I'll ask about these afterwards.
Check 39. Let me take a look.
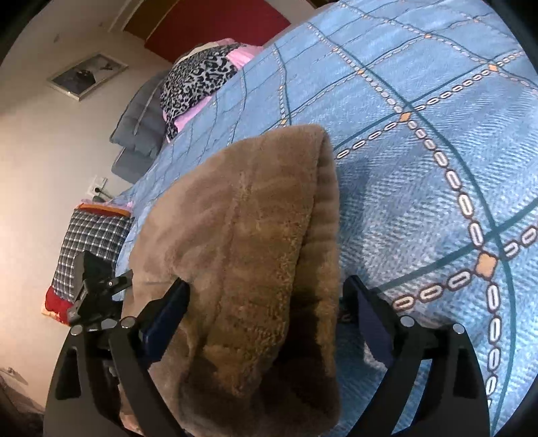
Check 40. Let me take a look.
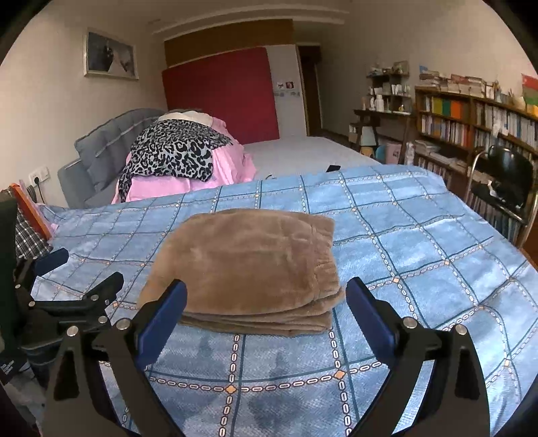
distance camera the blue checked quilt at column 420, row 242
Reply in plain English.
Somewhere near 34.6 cm.

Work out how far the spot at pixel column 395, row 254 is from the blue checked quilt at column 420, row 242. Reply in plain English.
They're about 7.7 cm apart.

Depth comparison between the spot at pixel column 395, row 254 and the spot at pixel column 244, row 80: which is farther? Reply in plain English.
The spot at pixel column 244, row 80 is the more distant one.

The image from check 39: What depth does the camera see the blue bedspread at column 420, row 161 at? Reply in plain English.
Roughly 9.6 cm.

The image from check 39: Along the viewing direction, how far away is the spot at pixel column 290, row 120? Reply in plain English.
That's 25.4 cm.

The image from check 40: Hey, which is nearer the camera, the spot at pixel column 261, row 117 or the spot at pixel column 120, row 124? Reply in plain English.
the spot at pixel column 120, row 124

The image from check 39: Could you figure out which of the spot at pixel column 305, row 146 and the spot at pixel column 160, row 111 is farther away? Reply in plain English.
Probably the spot at pixel column 160, row 111.

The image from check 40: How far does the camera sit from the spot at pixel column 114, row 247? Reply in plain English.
The depth is 48.5 cm.

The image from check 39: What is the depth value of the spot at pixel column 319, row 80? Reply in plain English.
About 25.0 cm from the camera.

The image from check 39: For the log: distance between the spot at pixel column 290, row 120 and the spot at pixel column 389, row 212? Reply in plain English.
About 20.4 cm.

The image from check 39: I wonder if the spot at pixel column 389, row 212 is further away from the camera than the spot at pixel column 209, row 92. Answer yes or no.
No.

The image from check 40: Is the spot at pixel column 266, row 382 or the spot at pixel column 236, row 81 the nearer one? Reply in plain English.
It looks like the spot at pixel column 266, row 382 is nearer.

